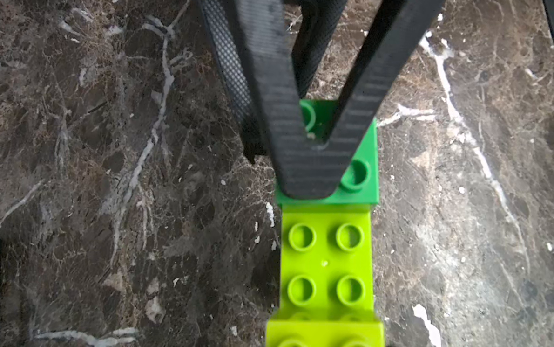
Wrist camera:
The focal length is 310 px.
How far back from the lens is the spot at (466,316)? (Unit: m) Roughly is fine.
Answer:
0.20m
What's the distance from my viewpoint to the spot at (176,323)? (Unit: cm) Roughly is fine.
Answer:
23cm
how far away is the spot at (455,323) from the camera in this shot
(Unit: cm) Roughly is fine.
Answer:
20cm
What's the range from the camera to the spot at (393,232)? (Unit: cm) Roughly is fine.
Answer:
22cm
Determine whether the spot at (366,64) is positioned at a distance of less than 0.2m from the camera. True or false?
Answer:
true
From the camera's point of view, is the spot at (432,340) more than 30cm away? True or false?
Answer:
false
